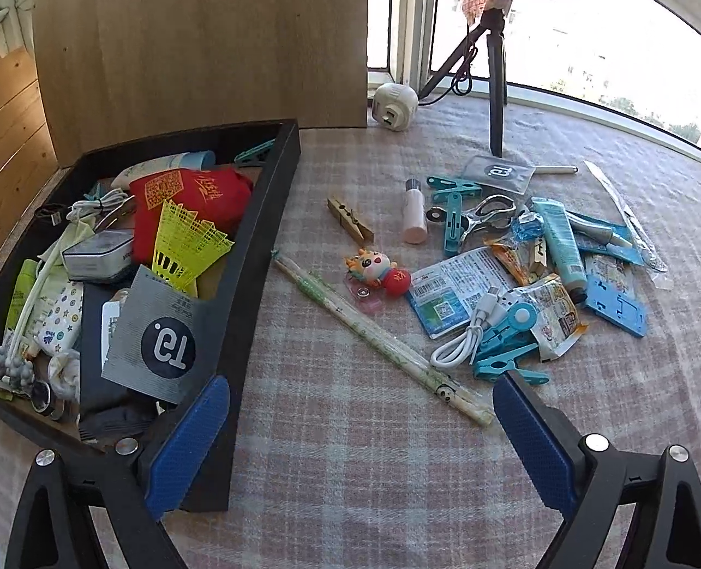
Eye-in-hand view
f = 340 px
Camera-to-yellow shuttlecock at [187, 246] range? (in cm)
20.3cm

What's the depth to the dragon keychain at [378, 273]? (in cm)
23.9cm

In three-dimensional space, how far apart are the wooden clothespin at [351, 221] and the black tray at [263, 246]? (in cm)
7.6cm

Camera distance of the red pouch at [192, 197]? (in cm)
24.2cm

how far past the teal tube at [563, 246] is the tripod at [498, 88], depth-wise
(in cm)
7.5cm

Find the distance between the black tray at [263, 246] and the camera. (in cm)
24.9cm

